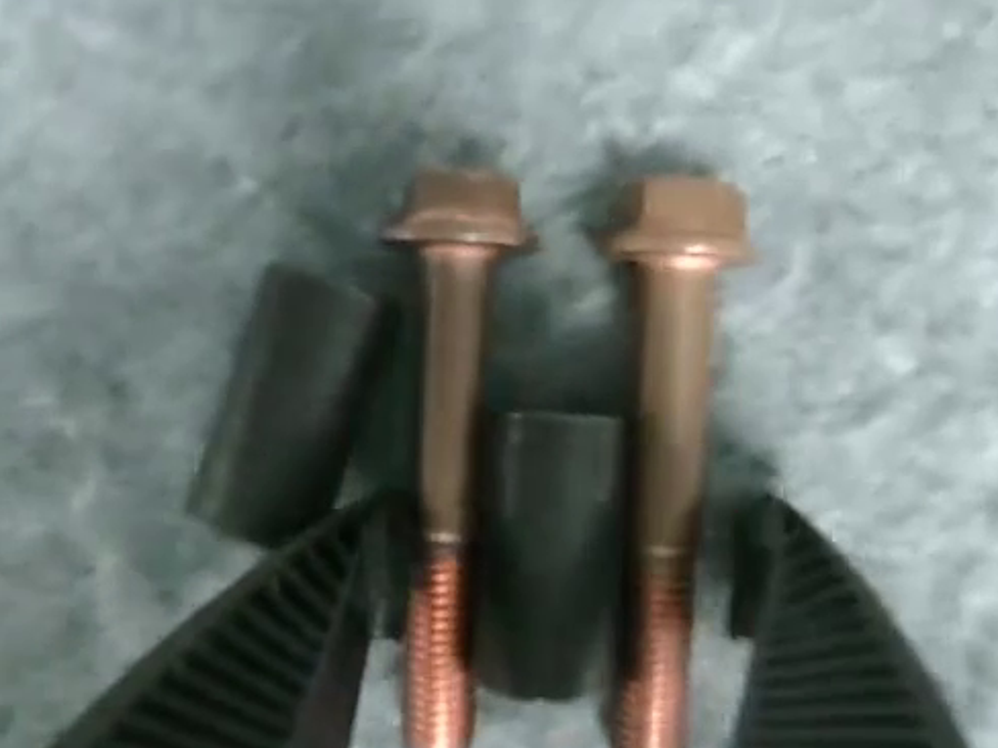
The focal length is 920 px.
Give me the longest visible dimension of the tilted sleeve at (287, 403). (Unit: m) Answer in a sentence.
Based on the photo, the length of the tilted sleeve at (287, 403) is estimated at 0.03 m.

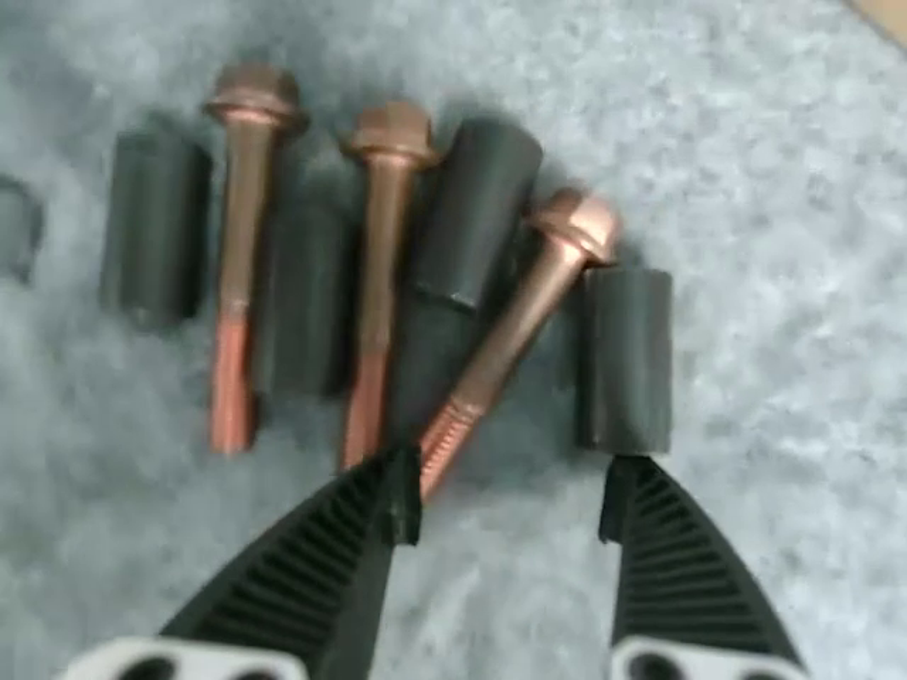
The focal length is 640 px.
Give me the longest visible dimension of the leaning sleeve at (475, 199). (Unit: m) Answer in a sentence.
Based on the photo, the length of the leaning sleeve at (475, 199) is estimated at 0.03 m.

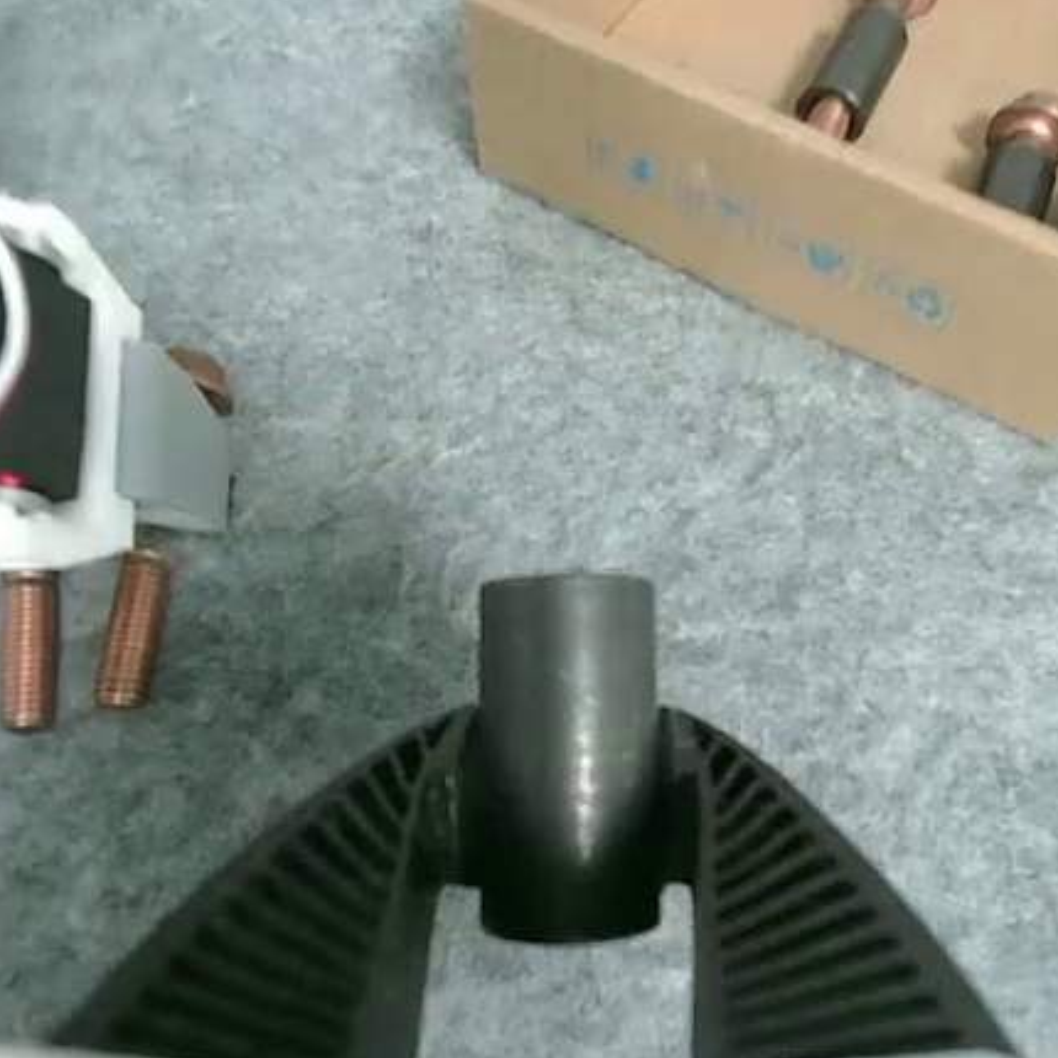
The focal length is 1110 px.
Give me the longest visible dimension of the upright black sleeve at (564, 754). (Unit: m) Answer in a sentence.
Based on the photo, the length of the upright black sleeve at (564, 754) is estimated at 0.04 m.

